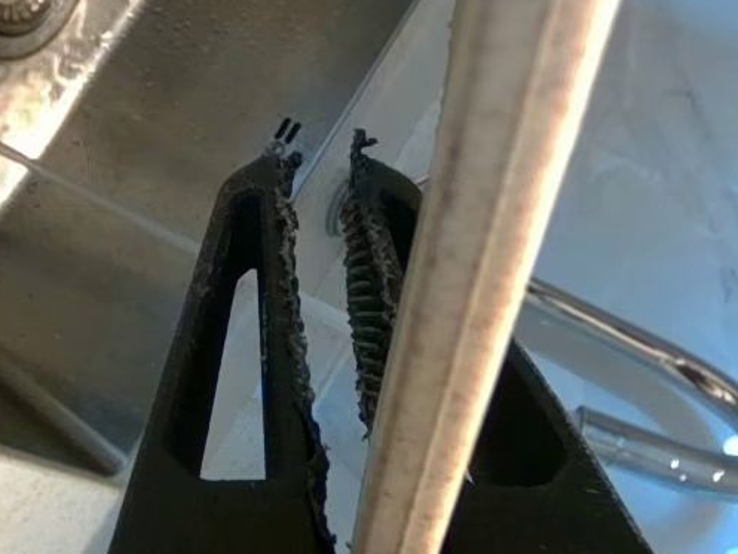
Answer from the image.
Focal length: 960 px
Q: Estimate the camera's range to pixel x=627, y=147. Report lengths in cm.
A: 75.0
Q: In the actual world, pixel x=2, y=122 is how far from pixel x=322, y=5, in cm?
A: 25.3
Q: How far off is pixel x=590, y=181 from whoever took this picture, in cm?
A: 74.4
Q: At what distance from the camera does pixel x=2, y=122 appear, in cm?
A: 65.8
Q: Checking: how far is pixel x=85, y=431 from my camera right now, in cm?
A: 63.3
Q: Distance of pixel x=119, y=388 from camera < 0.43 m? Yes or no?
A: no
